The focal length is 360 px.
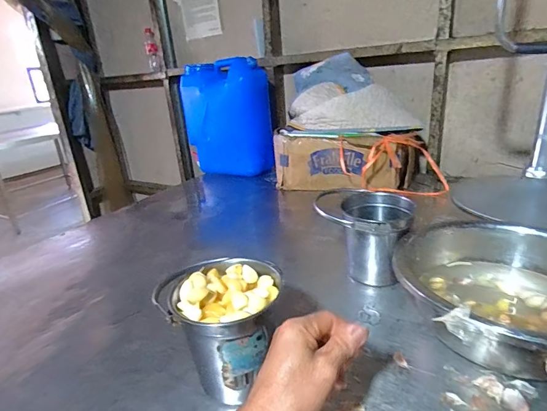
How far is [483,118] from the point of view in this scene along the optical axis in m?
1.132

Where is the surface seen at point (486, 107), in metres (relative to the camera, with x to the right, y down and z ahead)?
(0.670, -0.308, 1.116)

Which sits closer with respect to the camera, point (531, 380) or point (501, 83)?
point (531, 380)

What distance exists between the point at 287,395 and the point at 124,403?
0.255 m

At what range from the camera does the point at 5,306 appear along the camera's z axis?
0.639 meters

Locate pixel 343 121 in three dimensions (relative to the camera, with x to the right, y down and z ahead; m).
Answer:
(0.209, -0.249, 1.055)

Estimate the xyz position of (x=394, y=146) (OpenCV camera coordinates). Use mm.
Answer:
(340, -166, 994)

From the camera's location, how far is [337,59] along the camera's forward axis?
1225mm

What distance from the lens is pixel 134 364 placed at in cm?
50.0

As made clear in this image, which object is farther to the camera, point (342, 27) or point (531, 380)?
point (342, 27)

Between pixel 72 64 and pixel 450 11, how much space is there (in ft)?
5.900

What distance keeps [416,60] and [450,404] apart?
103.6 cm

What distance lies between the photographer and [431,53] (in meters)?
1.102

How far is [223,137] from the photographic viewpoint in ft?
4.381

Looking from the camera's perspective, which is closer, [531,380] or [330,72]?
[531,380]

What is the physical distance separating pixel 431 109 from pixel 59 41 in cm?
187.2

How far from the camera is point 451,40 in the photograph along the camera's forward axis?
1.057 metres

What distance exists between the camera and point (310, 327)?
1.118ft

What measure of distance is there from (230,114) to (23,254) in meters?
0.769

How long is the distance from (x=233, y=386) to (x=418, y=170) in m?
1.044

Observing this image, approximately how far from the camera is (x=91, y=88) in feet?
6.317

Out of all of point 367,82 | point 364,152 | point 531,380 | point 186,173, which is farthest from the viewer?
point 186,173

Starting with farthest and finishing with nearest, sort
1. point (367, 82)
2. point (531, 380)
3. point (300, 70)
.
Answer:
point (300, 70), point (367, 82), point (531, 380)
